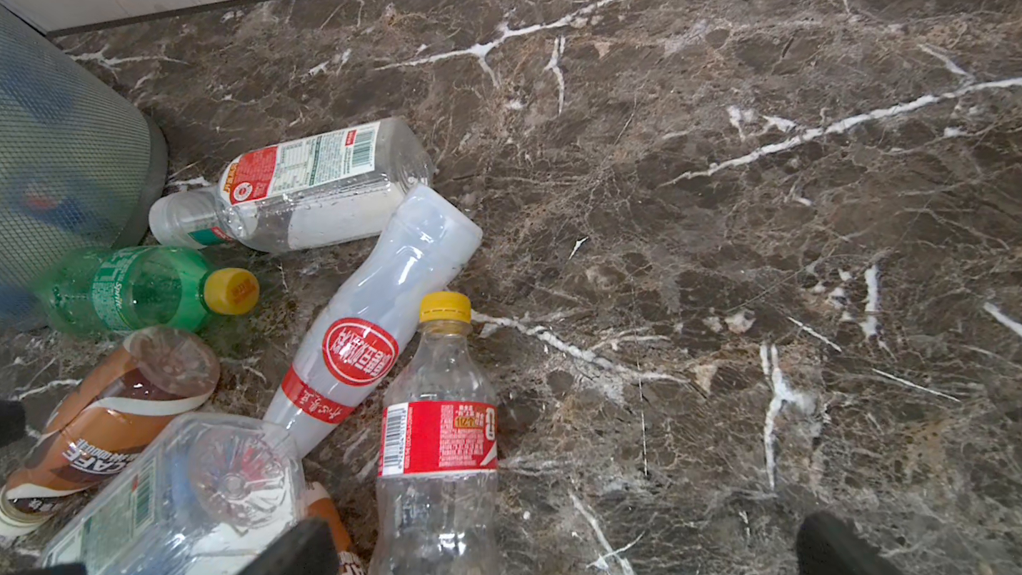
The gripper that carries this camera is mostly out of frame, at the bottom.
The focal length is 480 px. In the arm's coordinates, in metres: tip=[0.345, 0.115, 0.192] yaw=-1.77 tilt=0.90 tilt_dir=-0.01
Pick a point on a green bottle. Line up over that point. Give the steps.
Green bottle: at (140, 286)
Going straight down, the gripper lands at: (643, 516)
Error right in the image: about -0.321 m
Error up in the image: about 0.126 m
Image right, in the arm's axes = (cos(yaw), sin(yaw)) = (cos(-1.77), sin(-1.77)) = (-0.198, -0.980)
Image up, in the arm's axes = (-sin(yaw), cos(yaw)) = (0.980, -0.198)
Move = error right * image right + error up * image up = -0.321 * (-0.198, -0.980) + 0.126 * (0.980, -0.198) = (0.187, 0.290) m
Goal = tip + move = (0.345, 0.115) + (0.187, 0.290) = (0.532, 0.405) m
Length of the move = sqrt(0.187^2 + 0.290^2) = 0.345 m
Lined up already (within 0.02 m)? 0.345 >= 0.02, so no
